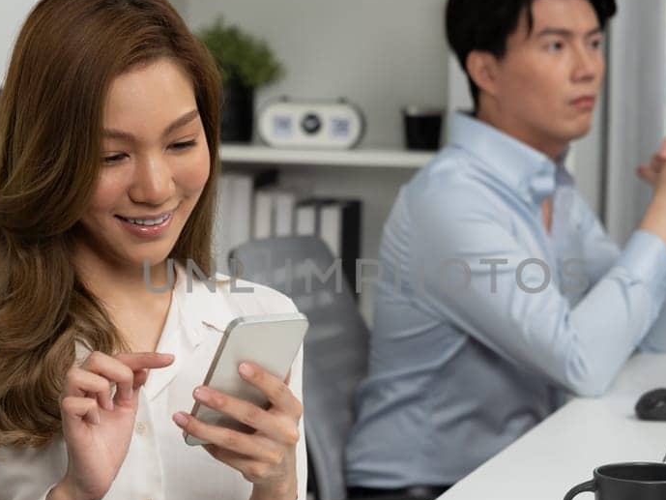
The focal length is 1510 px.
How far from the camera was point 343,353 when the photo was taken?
2519 mm

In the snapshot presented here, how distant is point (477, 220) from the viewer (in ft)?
7.76

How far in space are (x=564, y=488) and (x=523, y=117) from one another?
1.01 metres

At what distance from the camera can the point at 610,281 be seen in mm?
2333

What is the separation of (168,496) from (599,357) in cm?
98

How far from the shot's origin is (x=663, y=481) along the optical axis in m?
1.34

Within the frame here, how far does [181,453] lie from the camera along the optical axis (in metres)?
1.47

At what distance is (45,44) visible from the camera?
4.60 feet

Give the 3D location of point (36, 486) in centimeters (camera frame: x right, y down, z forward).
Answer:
(-28, 22, 142)

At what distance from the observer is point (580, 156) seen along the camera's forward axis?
3.46m

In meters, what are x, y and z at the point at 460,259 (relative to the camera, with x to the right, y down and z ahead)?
(0.20, 0.02, 2.34)

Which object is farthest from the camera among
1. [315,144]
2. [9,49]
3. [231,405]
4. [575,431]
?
[315,144]

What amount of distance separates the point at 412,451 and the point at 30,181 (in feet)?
3.83

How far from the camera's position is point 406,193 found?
2.52m

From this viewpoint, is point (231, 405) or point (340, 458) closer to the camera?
point (231, 405)

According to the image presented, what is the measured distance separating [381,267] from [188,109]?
3.64 ft

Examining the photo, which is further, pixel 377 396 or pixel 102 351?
pixel 377 396

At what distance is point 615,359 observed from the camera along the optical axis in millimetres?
2281

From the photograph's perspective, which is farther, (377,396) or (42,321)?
(377,396)

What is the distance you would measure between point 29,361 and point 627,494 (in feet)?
1.83

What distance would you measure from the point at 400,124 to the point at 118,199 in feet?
7.56

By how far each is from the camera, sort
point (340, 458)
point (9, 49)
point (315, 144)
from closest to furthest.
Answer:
point (340, 458) → point (9, 49) → point (315, 144)

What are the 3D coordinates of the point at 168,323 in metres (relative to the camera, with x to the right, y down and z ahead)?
(-0.17, 0.07, 1.53)
